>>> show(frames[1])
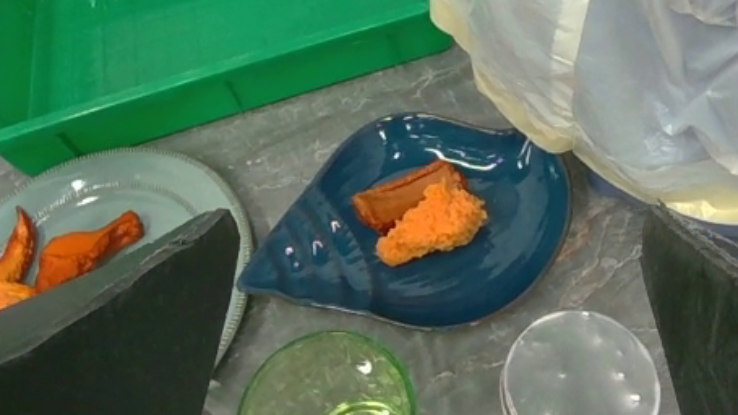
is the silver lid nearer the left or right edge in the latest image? right
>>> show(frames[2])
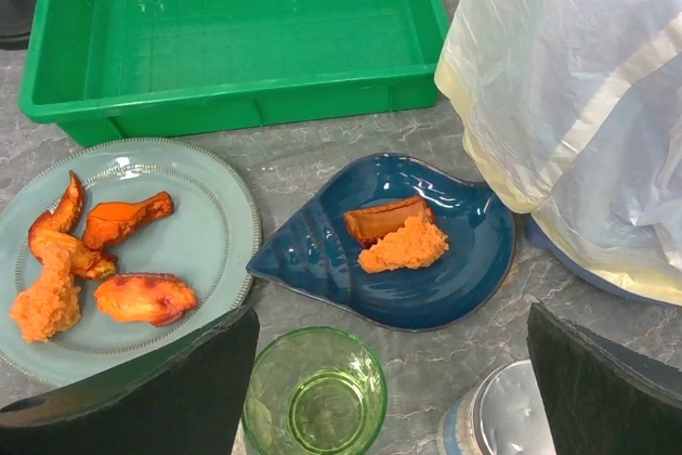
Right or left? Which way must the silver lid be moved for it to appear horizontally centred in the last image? left
